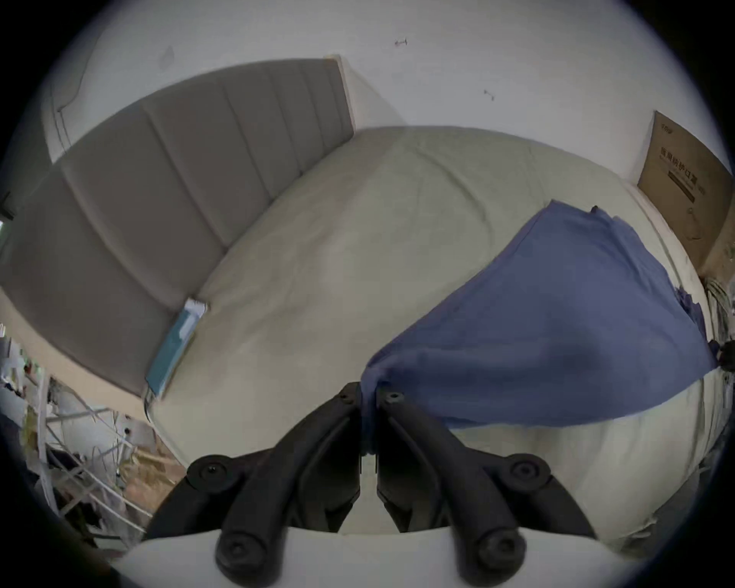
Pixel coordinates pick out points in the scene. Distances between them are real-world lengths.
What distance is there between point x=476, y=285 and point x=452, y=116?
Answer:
0.872 m
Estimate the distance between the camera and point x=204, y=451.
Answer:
0.149 m
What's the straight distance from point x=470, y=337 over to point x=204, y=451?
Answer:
0.304 m
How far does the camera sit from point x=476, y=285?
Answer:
0.220 m
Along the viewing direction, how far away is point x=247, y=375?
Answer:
0.201 m
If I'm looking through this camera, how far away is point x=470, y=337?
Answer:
0.185 m
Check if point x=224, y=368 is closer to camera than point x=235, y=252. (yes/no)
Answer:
yes
